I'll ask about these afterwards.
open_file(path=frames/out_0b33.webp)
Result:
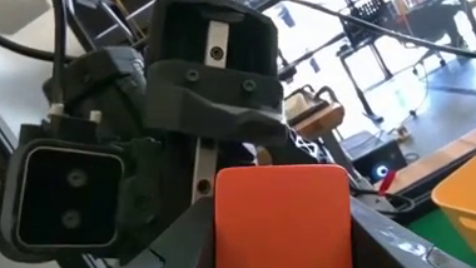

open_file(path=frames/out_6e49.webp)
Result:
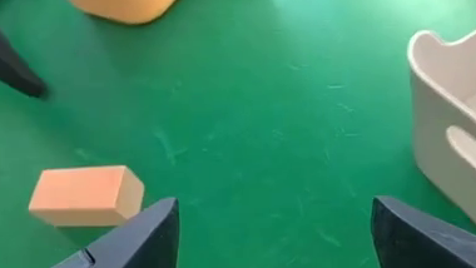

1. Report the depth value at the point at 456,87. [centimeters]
23 cm.
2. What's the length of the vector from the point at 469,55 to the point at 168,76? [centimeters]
21 cm.
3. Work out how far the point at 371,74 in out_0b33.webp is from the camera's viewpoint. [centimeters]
369 cm.
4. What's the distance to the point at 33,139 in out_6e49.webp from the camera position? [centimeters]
33 cm.
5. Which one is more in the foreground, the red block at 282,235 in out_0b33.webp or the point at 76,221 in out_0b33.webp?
The red block at 282,235 in out_0b33.webp.
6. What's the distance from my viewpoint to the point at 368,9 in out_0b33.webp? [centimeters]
365 cm.
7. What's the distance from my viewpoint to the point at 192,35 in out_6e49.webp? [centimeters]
35 cm.
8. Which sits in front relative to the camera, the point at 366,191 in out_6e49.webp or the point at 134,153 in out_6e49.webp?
The point at 366,191 in out_6e49.webp.
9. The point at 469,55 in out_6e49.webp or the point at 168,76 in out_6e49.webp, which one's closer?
The point at 469,55 in out_6e49.webp.
